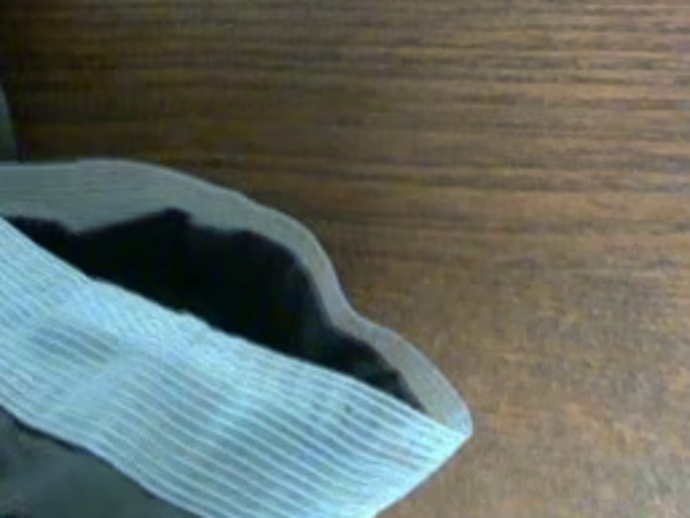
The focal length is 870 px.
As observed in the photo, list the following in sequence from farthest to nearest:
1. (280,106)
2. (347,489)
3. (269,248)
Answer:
(280,106) > (269,248) > (347,489)

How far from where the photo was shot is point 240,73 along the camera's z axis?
183 mm

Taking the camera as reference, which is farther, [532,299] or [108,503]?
[532,299]

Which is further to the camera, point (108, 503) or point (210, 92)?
point (210, 92)

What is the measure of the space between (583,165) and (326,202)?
51 millimetres

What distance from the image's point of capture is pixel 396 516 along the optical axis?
0.551ft

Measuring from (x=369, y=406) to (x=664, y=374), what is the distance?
0.066m

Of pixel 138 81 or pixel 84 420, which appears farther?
pixel 138 81

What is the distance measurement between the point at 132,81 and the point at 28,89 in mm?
25

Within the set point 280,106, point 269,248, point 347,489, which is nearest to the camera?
point 347,489

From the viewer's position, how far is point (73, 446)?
5.46 inches

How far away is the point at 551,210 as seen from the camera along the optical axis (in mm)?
168

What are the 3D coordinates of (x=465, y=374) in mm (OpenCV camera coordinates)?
(23, 22, 168)

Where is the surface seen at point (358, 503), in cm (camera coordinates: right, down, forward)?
(0.2, 3.6, 12.9)

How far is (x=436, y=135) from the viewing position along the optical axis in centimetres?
17.4

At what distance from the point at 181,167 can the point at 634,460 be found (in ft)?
0.350

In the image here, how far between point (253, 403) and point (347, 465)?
0.053ft

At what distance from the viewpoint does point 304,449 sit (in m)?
0.126

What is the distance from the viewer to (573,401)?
0.539 feet

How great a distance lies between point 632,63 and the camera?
0.168 meters

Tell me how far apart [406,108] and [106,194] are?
6.2 centimetres

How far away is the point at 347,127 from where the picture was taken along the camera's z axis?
0.583 feet

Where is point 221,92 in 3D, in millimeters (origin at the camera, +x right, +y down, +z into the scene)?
(-26, -35, 184)
